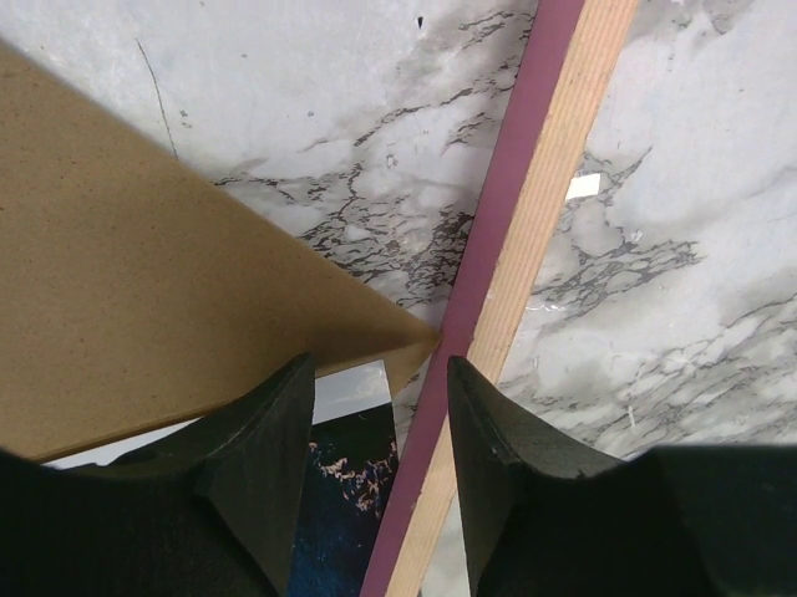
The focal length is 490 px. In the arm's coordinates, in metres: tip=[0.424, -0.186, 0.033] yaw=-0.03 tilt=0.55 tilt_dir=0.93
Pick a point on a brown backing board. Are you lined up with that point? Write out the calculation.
Brown backing board: pixel (153, 299)
Where the gripper would land: (370, 349)
Gap right in the picture ≈ -0.060 m
Gap up in the picture ≈ 0.026 m
Picture right, in the arm's axes = (cos(yaw), sin(yaw)) = (cos(-0.03), sin(-0.03)) = (1.000, -0.030)
Picture up, in the arm's axes = (-sin(yaw), cos(yaw)) = (0.030, 1.000)
Move = gap right * picture right + gap up * picture up = -0.060 * (1.000, -0.030) + 0.026 * (0.030, 1.000) = (-0.059, 0.028) m
Target = tip + move = (0.424, -0.186) + (-0.059, 0.028) = (0.365, -0.158) m
Distance to move = sqrt((-0.059)^2 + 0.028^2) = 0.065 m
Lined up (within 0.02 m)? 0.065 >= 0.02, so no
